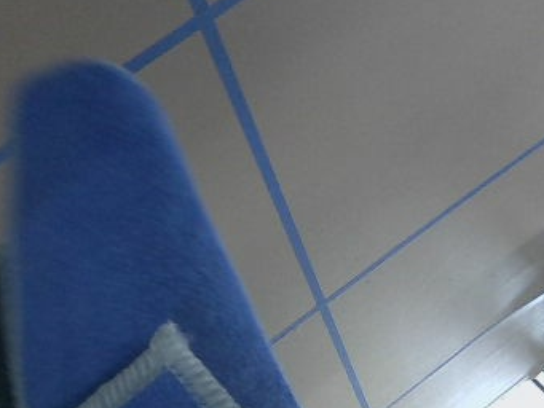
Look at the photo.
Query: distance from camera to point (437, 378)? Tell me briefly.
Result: Point (437, 378) sits 45.1 inches from the camera.
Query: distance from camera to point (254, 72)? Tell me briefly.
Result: Point (254, 72) sits 20.0 inches from the camera.
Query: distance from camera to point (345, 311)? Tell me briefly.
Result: Point (345, 311) sits 31.9 inches from the camera.
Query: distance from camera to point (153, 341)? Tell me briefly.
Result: Point (153, 341) sits 6.8 inches from the camera.
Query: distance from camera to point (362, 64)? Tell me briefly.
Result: Point (362, 64) sits 22.2 inches from the camera.
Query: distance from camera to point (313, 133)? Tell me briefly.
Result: Point (313, 133) sits 23.0 inches from the camera.
